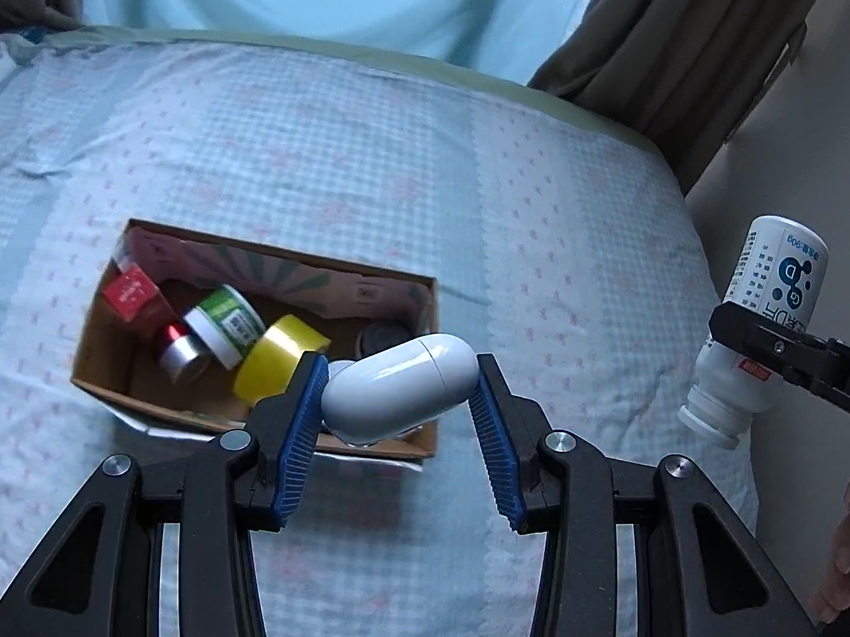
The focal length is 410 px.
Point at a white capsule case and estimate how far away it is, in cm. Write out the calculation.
Location: (397, 389)
Endpoints: (323, 420), (476, 359)
Apparent size = sqrt((476 - 323)**2 + (420 - 359)**2) = 165 px
Real size ~ 4.4 cm
Distance from the camera = focal length * real size / apparent size = 410 * 4.4 / 165 = 10.9 cm
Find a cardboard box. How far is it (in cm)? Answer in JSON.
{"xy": [337, 298], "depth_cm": 40.1}
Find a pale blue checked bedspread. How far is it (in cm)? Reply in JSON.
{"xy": [259, 135], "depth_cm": 54.4}
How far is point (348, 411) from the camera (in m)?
0.101
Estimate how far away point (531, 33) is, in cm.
85.7
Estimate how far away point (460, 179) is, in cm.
57.7
